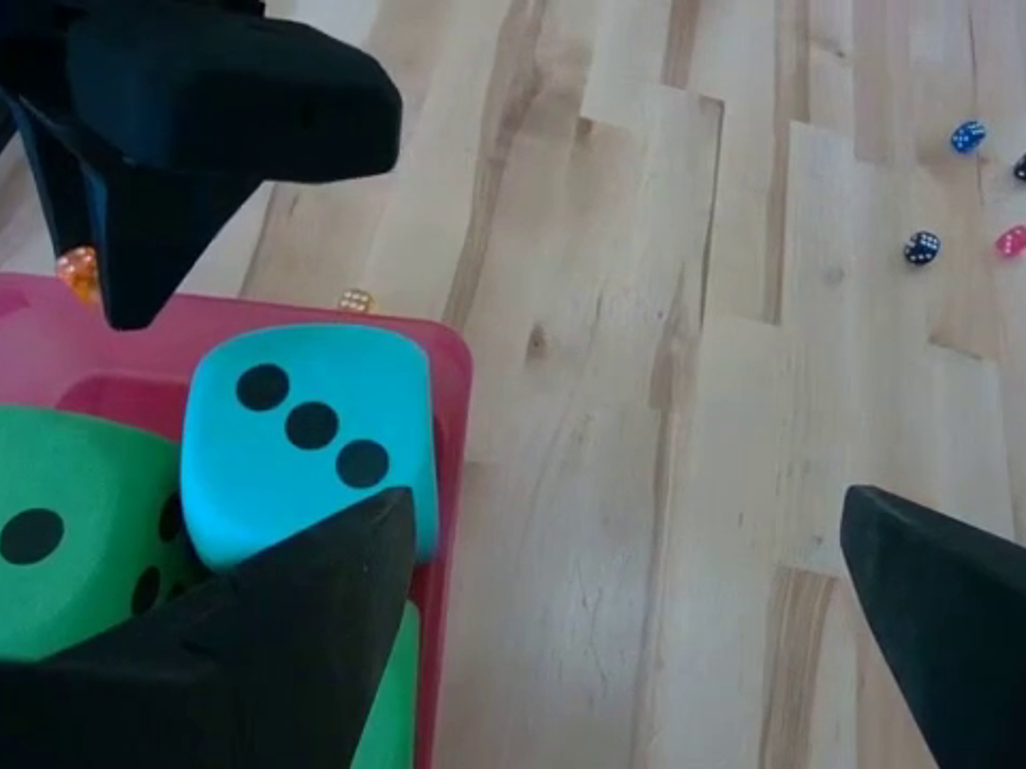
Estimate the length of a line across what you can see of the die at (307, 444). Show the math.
True span: about 7.8 cm
Opposite edges: (182, 451), (432, 438)
Span in the image = sqrt((432 - 182)^2 + (451 - 438)^2) = 250 px
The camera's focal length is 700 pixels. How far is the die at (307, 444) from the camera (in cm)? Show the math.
Depth = focal length * true span / span in the image = 700 * 7.8 / 250 = 21.8 cm
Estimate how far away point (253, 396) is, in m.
0.228
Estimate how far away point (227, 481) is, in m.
0.216
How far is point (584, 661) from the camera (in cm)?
29.1
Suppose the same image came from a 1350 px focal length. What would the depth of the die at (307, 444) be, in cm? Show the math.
Depth = focal length * true span / span in the image = 1350 * 7.8 / 250 = 42.1 cm
